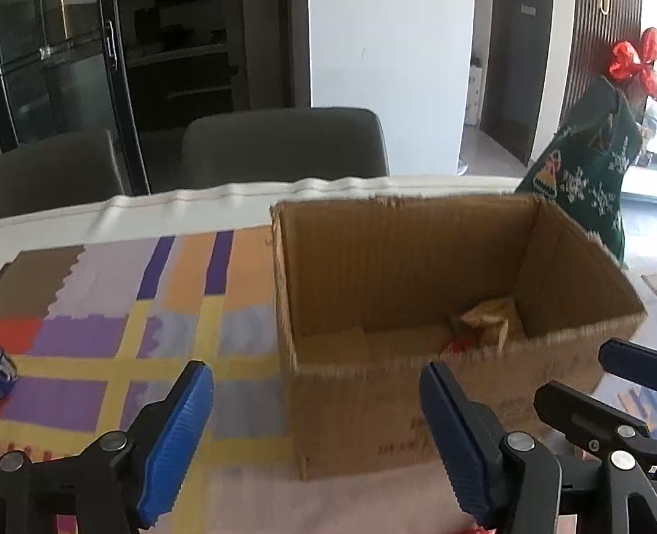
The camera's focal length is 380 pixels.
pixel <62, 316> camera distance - 0.383 metres
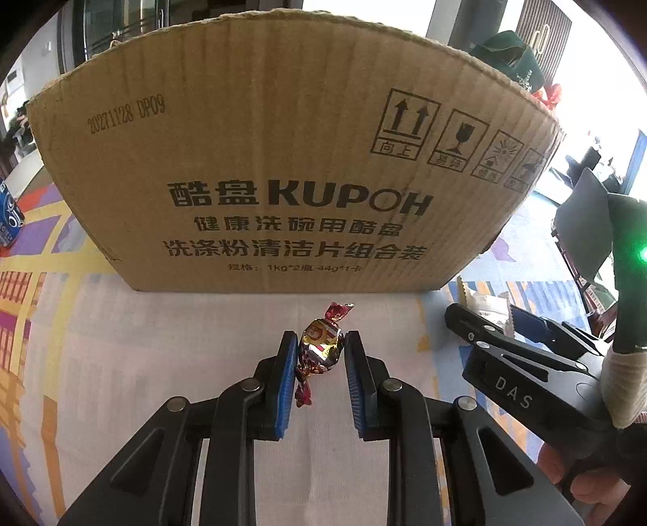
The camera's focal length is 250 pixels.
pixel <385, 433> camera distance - 0.062 metres
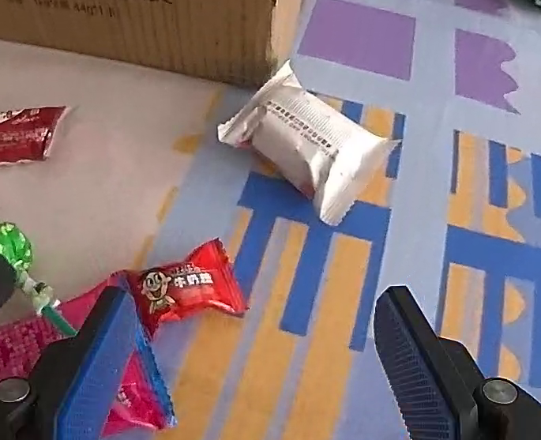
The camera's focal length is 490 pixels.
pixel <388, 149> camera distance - 0.200 metres
